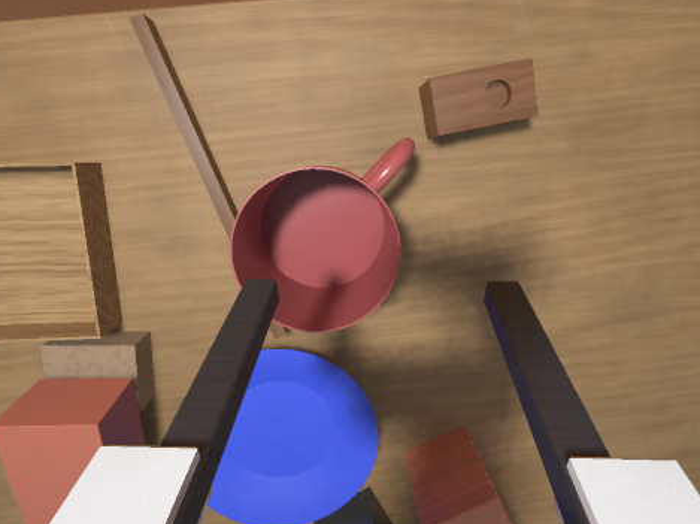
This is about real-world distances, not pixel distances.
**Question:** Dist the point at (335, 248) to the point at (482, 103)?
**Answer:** 140 mm

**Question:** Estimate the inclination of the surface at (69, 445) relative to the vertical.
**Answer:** 81°

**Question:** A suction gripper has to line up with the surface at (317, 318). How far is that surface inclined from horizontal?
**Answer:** 90°

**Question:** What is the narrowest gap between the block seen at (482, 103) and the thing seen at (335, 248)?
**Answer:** 19 mm

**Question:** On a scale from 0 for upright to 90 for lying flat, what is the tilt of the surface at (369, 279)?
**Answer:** 1°

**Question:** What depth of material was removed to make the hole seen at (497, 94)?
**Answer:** 6 mm

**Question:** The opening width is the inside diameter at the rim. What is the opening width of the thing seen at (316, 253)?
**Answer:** 90 mm

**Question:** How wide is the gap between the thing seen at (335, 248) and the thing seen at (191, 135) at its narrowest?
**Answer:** 8 mm

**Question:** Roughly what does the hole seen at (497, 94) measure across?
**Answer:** 18 mm

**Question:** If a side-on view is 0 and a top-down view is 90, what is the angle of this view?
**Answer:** 75°

